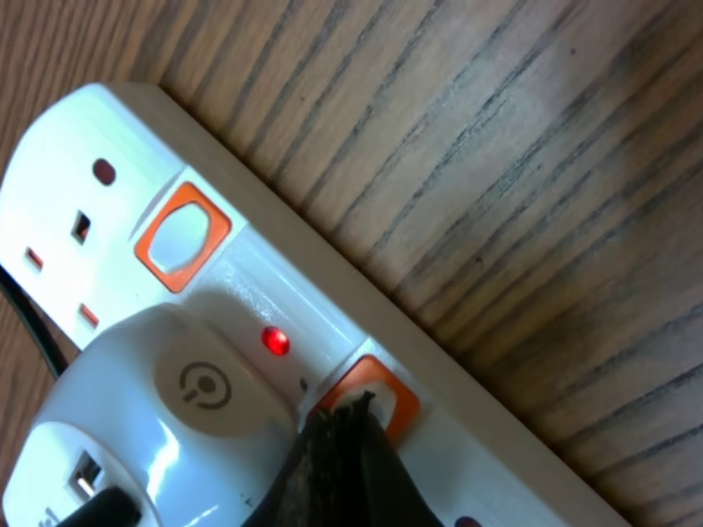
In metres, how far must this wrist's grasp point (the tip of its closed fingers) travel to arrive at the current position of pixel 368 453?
0.02

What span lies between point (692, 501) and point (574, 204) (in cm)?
6.8

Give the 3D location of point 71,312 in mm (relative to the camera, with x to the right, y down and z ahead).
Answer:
(-75, 13, 126)

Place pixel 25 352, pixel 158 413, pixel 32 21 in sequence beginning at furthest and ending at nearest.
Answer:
pixel 25 352
pixel 32 21
pixel 158 413

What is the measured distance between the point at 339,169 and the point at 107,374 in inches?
2.49

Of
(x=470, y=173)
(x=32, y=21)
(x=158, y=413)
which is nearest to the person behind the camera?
(x=158, y=413)

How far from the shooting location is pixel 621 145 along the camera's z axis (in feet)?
0.28

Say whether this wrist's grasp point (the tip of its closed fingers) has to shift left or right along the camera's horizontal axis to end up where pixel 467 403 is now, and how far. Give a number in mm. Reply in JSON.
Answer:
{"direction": "right", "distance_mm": 25}

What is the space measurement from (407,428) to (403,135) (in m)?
0.06

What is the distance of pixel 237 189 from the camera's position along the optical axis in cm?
10.9

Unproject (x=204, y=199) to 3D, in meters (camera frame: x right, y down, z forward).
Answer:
(-0.032, -0.014, 0.103)

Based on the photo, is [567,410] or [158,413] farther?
[567,410]

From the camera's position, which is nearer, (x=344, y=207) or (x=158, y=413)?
(x=158, y=413)

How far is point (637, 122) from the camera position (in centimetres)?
8.3

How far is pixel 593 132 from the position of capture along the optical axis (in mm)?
86

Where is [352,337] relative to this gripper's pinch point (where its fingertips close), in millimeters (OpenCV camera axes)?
(0, -19, 3)

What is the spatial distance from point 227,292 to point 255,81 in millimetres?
50

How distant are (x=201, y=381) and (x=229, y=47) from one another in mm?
78

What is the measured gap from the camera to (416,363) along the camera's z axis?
10.0 cm

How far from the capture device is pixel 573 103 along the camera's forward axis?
0.09 meters

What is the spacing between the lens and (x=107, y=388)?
0.08m

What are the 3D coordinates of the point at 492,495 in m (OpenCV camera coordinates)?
(0.028, 0.046, 0.093)

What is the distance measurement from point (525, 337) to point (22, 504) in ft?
0.36

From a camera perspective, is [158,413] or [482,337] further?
[482,337]

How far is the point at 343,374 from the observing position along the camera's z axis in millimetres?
99

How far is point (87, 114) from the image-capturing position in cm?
10.7

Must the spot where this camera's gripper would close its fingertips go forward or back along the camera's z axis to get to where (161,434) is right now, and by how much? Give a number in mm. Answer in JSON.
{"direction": "back", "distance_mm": 21}
